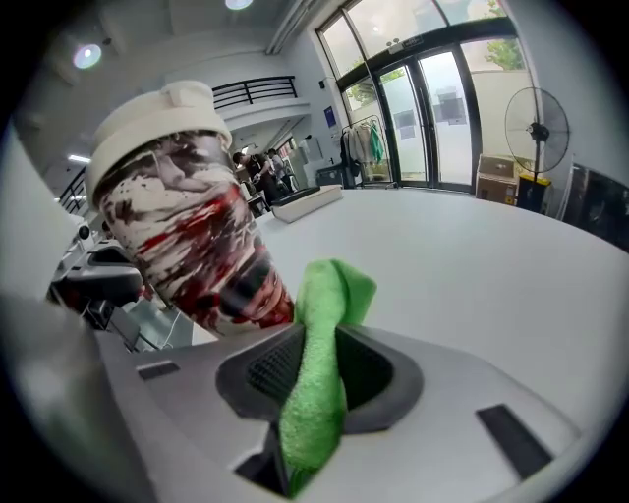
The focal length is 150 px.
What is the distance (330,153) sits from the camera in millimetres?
3601

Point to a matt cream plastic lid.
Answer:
(158, 113)

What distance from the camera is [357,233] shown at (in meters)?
0.276

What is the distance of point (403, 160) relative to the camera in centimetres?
251.6

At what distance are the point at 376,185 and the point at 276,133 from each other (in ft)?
12.999

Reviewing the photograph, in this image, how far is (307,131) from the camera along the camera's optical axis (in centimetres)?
374.0

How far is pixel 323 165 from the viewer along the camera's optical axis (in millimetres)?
3966

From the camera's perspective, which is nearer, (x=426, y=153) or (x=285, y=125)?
(x=426, y=153)

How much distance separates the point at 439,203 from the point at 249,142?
5856 mm

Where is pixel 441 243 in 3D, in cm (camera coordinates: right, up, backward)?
(18.2, 1.0, -18.7)

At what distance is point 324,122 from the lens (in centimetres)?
308.7

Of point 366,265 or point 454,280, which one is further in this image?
point 366,265

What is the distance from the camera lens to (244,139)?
3782mm

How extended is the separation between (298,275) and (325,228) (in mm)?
150

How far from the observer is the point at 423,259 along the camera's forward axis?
17.4 cm

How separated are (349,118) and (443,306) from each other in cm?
419.7

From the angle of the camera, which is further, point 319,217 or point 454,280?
point 319,217

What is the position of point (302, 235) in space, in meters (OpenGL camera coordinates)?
(-0.042, 0.033, -0.337)
